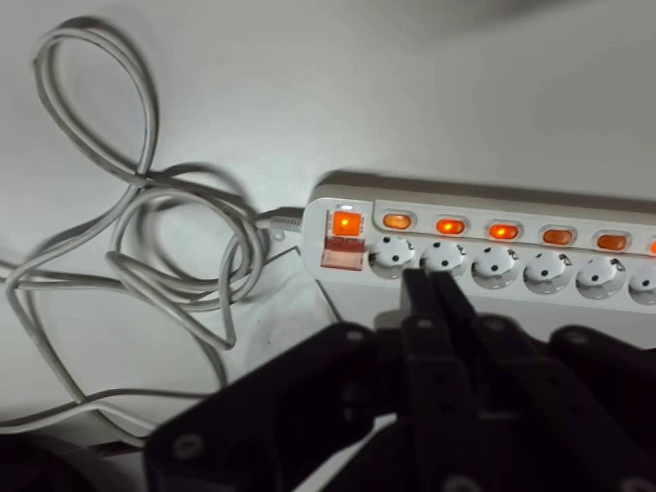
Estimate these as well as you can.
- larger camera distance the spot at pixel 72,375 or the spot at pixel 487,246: the spot at pixel 72,375
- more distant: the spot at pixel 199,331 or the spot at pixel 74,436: the spot at pixel 74,436
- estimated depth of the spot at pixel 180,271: 48 centimeters
